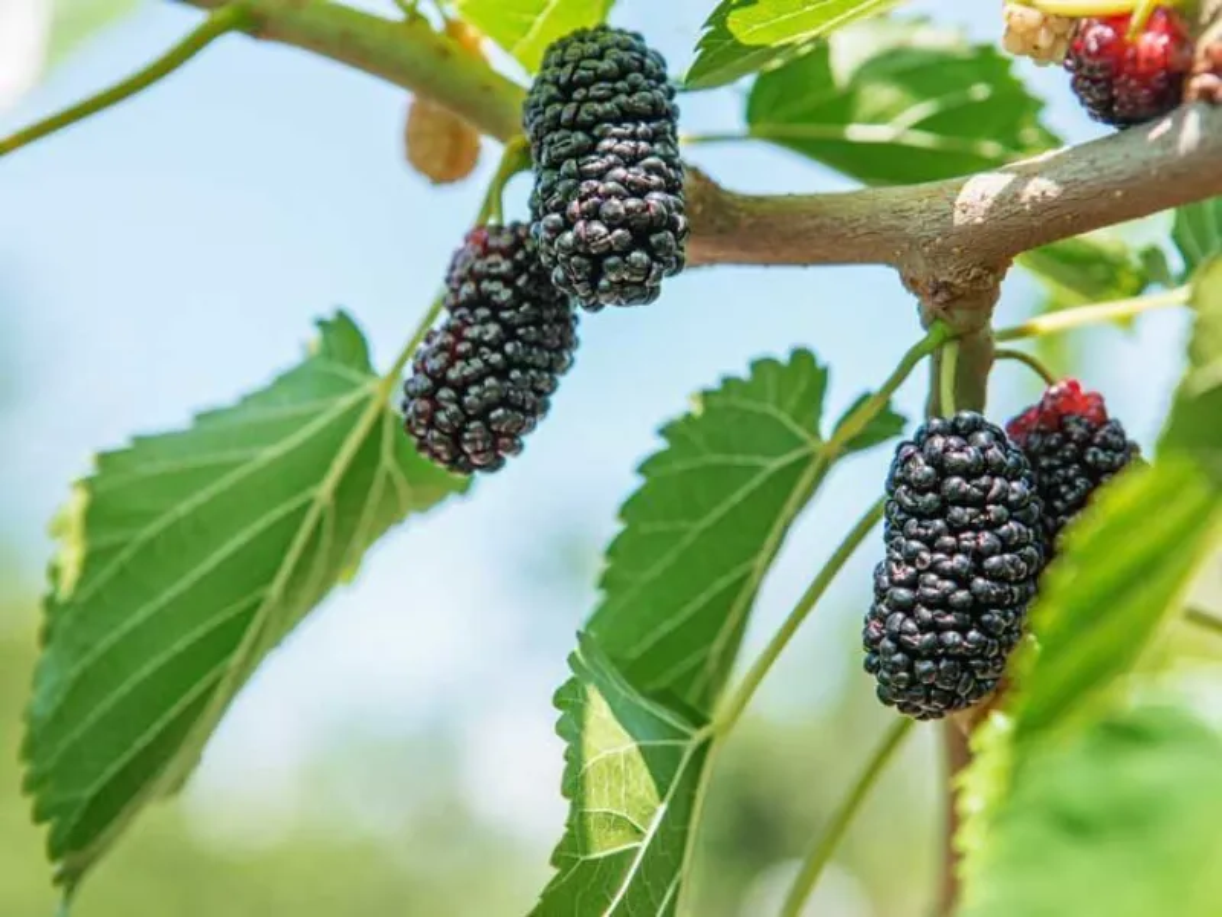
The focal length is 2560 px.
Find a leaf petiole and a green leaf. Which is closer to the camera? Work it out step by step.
Leaf petiole: at (793, 622), depth ~ 23.2 cm
Green leaf: at (203, 580), depth ~ 27.7 cm
Comparison: 23.2 < 27.7
Closer: leaf petiole
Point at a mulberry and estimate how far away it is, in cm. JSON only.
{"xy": [953, 567], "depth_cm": 20.7}
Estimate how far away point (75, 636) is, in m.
0.272
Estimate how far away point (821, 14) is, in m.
0.221
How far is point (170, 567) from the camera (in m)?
0.277
